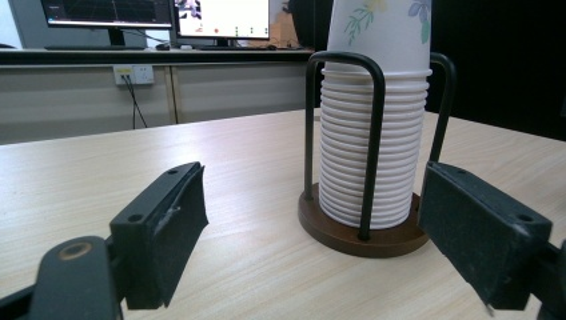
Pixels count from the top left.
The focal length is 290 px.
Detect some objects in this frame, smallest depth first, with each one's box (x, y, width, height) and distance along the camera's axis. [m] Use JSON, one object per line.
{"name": "white paper cup", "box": [326, 0, 105, 72], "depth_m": 0.165}
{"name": "black metal cup holder", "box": [299, 51, 156, 206], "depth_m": 0.199}
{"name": "white power outlet", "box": [113, 64, 41, 21], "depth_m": 1.380}
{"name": "computer monitor", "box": [175, 0, 95, 47], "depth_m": 1.811}

